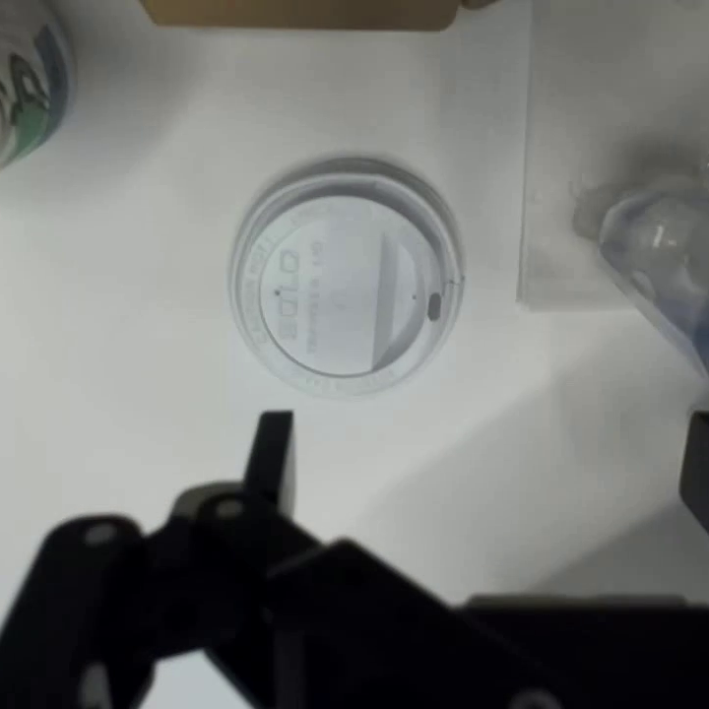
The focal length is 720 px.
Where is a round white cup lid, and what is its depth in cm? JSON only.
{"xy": [346, 290], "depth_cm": 26.9}
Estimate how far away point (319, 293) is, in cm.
27.0
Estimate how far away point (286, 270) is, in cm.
26.9
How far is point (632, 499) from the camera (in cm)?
31.6
